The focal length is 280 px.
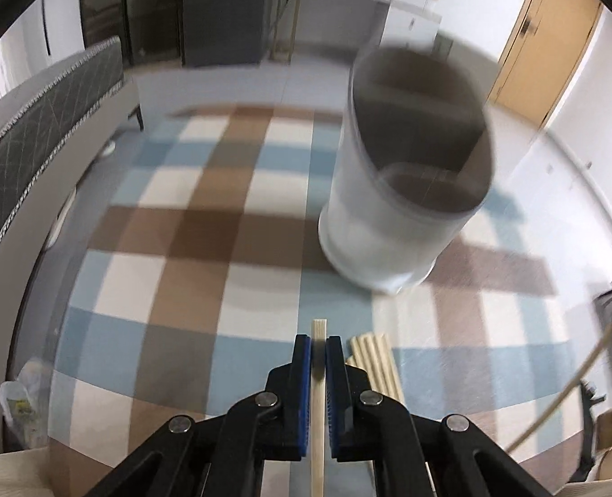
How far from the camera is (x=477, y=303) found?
0.275m

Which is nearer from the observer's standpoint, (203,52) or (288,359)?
(288,359)

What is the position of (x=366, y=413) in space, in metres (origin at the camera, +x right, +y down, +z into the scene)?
(0.016, 0.045, 0.066)

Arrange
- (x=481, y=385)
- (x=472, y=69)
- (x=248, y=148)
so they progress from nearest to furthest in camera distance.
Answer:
(x=481, y=385)
(x=248, y=148)
(x=472, y=69)

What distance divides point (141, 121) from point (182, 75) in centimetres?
68.9

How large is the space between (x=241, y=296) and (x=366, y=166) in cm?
15.7

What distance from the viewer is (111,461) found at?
141 mm

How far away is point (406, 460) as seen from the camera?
0.147 ft

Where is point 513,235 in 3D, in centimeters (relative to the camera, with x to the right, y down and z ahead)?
(33.1, -3.0, 35.5)

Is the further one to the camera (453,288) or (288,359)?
(453,288)

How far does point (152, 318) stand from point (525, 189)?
1589 mm

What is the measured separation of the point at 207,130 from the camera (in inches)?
15.80

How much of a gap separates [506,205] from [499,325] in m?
0.249

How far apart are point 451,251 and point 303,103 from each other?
1.149 m

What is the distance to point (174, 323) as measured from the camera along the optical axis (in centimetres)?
22.7

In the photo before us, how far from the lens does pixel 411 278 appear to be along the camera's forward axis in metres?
0.256

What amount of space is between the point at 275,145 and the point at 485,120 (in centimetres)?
28.3

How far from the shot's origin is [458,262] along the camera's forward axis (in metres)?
0.305

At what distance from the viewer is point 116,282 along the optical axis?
0.241 meters

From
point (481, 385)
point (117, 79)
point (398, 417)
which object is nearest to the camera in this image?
point (398, 417)

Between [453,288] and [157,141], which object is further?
[157,141]

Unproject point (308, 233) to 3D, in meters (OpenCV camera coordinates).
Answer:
(0.003, -0.017, 0.301)

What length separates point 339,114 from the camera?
0.468 m
